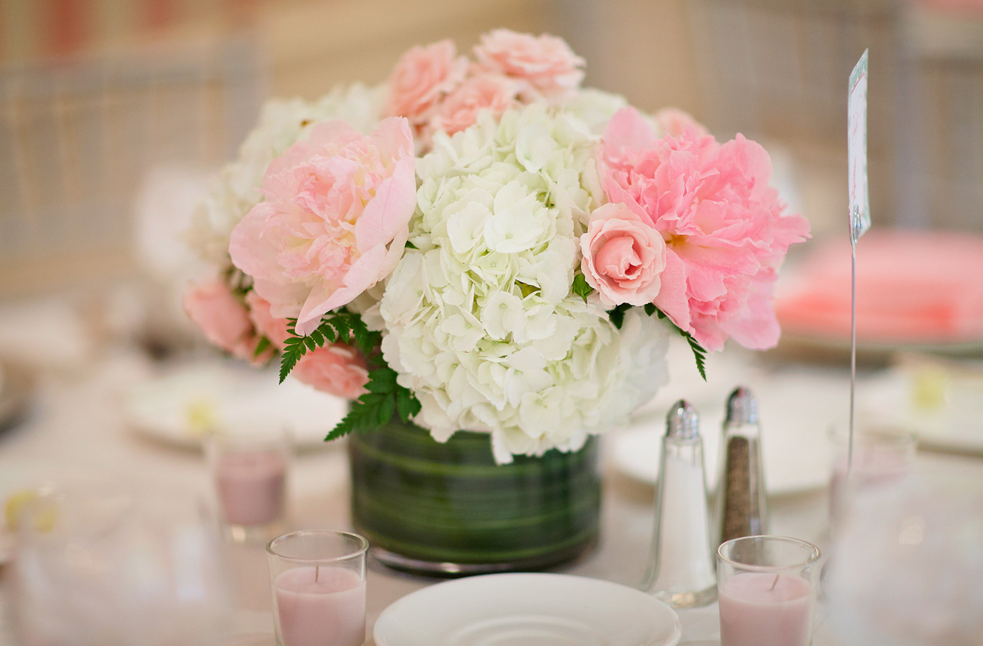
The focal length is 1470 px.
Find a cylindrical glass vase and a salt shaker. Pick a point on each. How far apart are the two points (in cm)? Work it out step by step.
Cylindrical glass vase: at (470, 503), depth ≈ 79.7 cm
Salt shaker: at (682, 517), depth ≈ 79.0 cm
Difference across the image ≈ 11.4 cm
Depth difference = 79.7 − 79.0 = 0.7 cm
Straight-line distance = √(difference across the image² + depth difference²) = √(11.4² + 0.7²) = 11.4 cm
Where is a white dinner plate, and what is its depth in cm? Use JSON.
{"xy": [528, 615], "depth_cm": 74.0}
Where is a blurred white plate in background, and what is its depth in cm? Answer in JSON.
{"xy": [229, 405], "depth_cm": 117.8}
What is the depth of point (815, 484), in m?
0.938
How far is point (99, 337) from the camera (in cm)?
132.4
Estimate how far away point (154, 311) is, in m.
1.381
